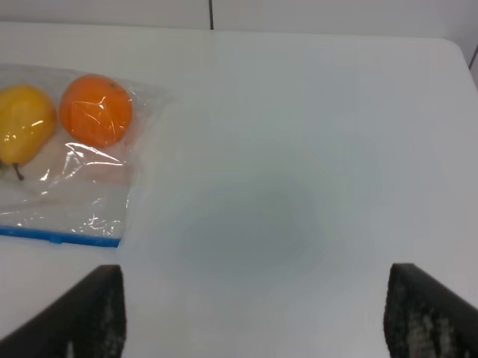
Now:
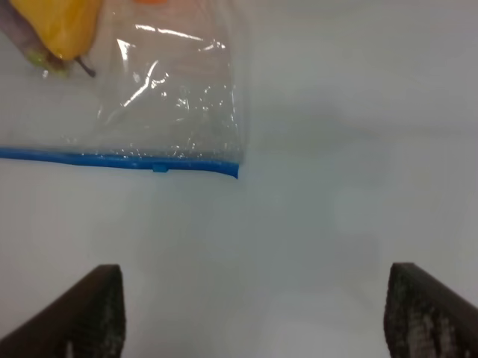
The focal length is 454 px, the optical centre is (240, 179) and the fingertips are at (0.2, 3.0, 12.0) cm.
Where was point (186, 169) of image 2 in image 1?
[76, 241]
